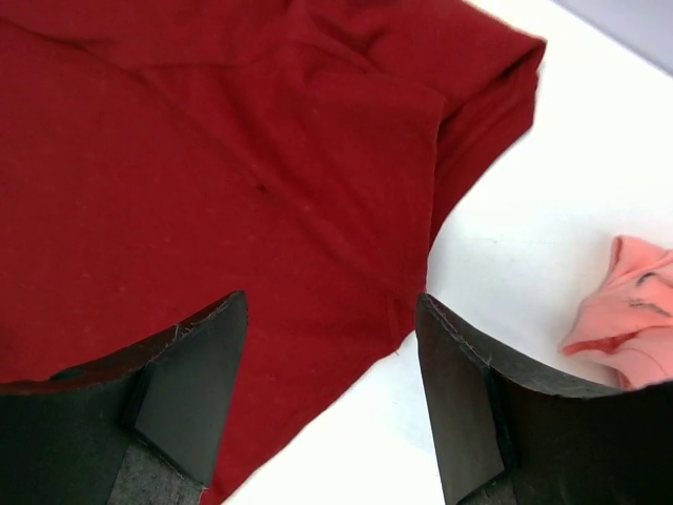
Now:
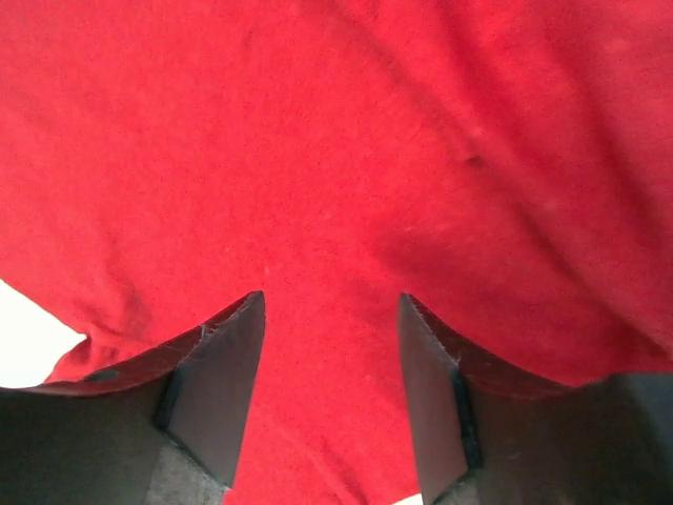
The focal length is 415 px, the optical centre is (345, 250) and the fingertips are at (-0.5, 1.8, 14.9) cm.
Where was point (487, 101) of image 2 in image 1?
[260, 148]
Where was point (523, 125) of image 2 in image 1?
[286, 163]
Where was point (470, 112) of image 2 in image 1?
[250, 154]
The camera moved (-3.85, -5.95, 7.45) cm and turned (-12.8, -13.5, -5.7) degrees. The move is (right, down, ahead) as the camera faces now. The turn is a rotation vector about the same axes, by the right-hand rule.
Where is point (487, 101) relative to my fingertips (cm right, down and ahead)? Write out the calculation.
In image 1: (260, 148)
Lens distortion: small
With the camera's turn undone = (260, 148) rotated by (12.8, 13.5, 5.7) degrees = (372, 41)
Shift in x = 372 − 487 = -115 px
Pixels from centre = 372 − 345 = 27 px
Depth = (focal length × move right − pixels from centre × move ahead) / shift = (415 × (-3.85) − 27 × 7.45) / (-115) = (-1597.75 − 201.15) / (-115) = -1798.9 / (-115) = 15.6 cm
Right of the camera = (x − centre x) × depth / focal length = (487 − 345) × 15.6 / 415 = 5.3 cm
Down from the camera = (y − centre y) × depth / focal length = (101 − 250) × 15.6 / 415 = -5.6 cm
Offset = (right, down, depth) − fingertips = (5.3, -5.6, 15.6) − (-0.5, 1.8, 14.9) = (5.8, -7.4, 0.7) cm
Between the fingers? no
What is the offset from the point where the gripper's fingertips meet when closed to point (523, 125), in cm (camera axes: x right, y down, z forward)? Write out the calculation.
In image 1: (286, 163)
Lens distortion: small
With the camera's turn undone = (286, 163) rotated by (12.8, 13.5, 5.7) degrees = (398, 59)
Shift in x = 398 − 523 = -125 px
Pixels from centre = 398 − 345 = 53 px
Depth = (focal length × move right − pixels from centre × move ahead) / shift = (415 × (-3.85) − 53 × 7.45) / (-125) = (-1597.75 − 394.85) / (-125) = -1992.6 / (-125) = 15.9 cm
Right of the camera = (x − centre x) × depth / focal length = (523 − 345) × 15.9 / 415 = 6.8 cm
Down from the camera = (y − centre y) × depth / focal length = (125 − 250) × 15.9 / 415 = -4.8 cm
Offset = (right, down, depth) − fingertips = (6.8, -4.8, 15.9) − (-0.5, 1.8, 14.9) = (7.3, -6.6, 1.0) cm
Between the fingers? no
